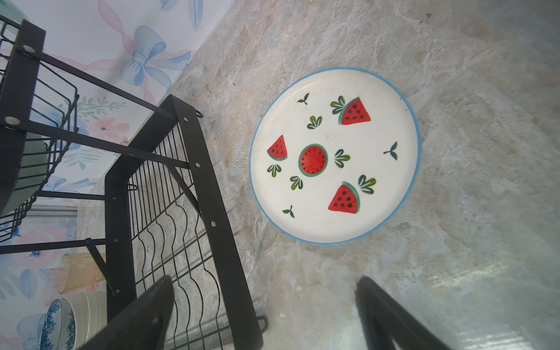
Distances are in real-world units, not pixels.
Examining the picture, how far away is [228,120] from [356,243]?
284mm

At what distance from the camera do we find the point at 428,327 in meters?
0.18

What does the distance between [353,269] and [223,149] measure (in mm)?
271

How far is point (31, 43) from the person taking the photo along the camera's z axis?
207mm

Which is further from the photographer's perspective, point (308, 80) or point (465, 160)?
point (308, 80)

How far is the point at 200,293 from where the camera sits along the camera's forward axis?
0.34 meters

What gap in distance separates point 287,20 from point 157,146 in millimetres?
360

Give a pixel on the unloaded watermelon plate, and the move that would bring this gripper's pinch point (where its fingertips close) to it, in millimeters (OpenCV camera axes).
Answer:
[332,154], offset (86, -75, 150)

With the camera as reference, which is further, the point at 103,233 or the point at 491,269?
the point at 103,233

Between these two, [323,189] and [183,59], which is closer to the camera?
[323,189]

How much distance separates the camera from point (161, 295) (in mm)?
82

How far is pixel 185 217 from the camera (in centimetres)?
39.3

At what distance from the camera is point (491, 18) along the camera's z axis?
0.625 ft

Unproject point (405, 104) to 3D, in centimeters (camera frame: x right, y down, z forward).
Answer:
(14.3, -6.7, 19.8)

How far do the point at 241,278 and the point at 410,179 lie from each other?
0.745 ft

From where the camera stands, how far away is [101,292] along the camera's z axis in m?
0.47

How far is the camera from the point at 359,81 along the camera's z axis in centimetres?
23.6

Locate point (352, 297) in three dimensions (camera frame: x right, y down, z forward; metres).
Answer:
(0.097, 0.126, 0.216)
